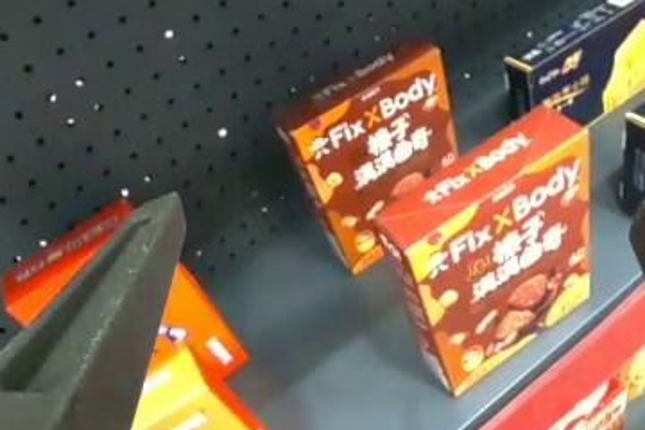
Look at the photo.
Q1. Using clock directions with 12 straight ahead, is the orange box at pixel (36, 278) nearer 3 o'clock or 9 o'clock for someone behind the camera facing the same way?
A1. 9 o'clock

Q2. To set a sponge in the same half of the image as the orange box at pixel (36, 278), should the robot put it in the right or left half?
A2. left

